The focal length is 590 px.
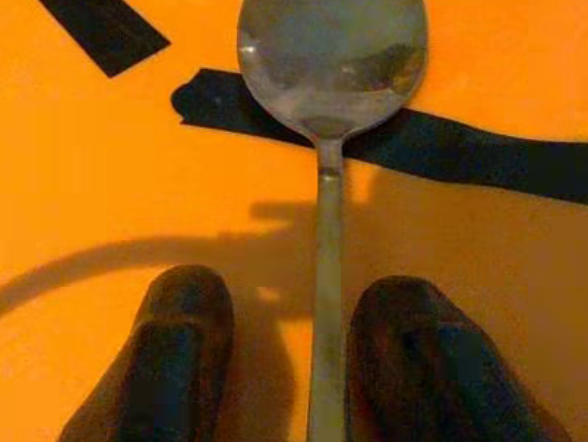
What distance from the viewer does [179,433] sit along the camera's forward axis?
0.060 metres

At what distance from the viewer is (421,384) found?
71 mm

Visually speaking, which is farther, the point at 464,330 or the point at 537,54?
the point at 537,54

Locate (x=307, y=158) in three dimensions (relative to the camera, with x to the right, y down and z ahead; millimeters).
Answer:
(3, -13, 127)

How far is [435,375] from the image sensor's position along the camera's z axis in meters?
0.070

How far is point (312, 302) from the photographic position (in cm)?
11.0

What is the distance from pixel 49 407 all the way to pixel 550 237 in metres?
0.099

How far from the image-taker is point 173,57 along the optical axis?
5.31 inches

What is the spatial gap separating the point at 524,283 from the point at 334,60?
59mm

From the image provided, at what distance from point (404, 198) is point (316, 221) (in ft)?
0.068

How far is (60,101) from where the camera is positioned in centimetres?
13.0

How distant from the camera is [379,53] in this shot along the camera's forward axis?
130 mm

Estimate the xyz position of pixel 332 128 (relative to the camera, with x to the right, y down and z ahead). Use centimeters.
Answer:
(0.8, -1.9, 12.5)

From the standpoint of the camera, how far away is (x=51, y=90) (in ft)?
0.432

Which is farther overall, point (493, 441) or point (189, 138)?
point (189, 138)

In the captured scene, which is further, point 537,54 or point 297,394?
point 537,54

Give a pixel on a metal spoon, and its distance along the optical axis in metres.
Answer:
(332, 35), 0.129 metres

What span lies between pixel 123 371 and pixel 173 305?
0.019 meters
